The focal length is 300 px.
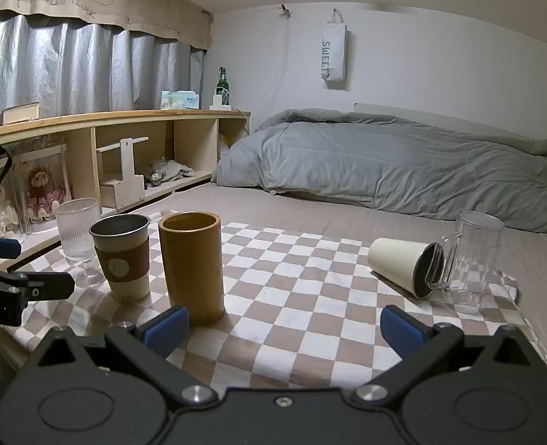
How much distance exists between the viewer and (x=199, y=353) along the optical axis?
300 millimetres

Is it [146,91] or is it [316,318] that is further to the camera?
[146,91]

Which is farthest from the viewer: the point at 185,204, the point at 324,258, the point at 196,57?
the point at 196,57

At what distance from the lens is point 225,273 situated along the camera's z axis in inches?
17.89

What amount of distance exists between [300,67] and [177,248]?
1.416 m

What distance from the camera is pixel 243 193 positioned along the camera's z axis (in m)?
1.163

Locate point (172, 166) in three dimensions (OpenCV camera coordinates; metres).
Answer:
(-0.413, -0.230, 1.163)

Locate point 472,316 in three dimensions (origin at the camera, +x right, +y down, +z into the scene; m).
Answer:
(0.275, 0.129, 0.333)

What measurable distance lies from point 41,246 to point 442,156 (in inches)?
56.08

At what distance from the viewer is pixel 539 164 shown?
0.988 m

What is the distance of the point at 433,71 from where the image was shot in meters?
1.200

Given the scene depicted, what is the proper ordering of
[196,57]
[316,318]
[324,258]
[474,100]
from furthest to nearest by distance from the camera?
[196,57] → [474,100] → [324,258] → [316,318]

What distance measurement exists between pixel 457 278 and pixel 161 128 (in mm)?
1325

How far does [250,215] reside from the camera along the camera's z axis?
949mm

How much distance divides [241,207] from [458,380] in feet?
3.197

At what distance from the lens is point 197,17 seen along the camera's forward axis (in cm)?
135.6

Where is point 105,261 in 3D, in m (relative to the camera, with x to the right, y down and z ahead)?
(-0.214, 0.047, 0.334)

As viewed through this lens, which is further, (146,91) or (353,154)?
(146,91)

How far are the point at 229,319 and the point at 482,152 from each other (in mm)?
1290

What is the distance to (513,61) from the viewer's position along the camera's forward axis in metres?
1.005

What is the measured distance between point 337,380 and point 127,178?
81.9 centimetres

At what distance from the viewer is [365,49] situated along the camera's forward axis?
4.201ft

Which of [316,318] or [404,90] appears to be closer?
[316,318]
